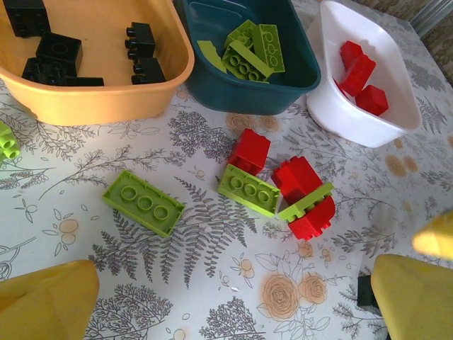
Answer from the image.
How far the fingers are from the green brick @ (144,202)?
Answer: approximately 16.3 cm
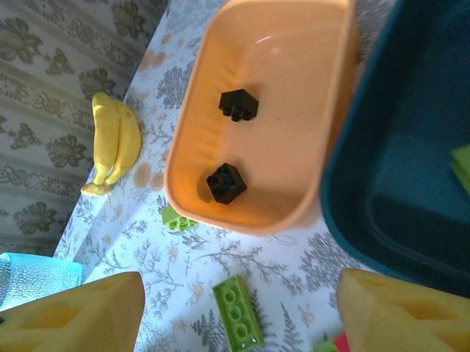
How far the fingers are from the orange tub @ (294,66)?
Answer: approximately 27.6 cm
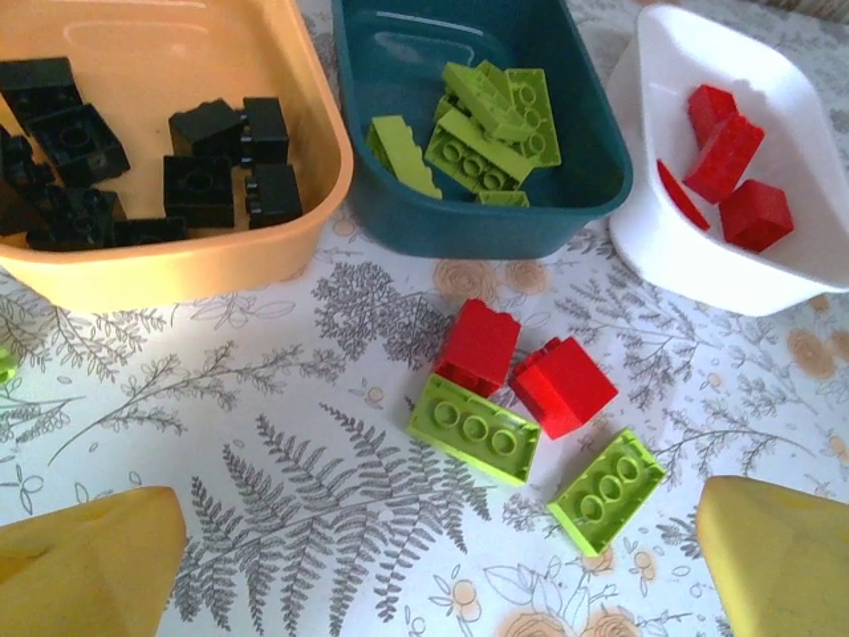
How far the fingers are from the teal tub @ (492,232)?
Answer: approximately 20.2 cm
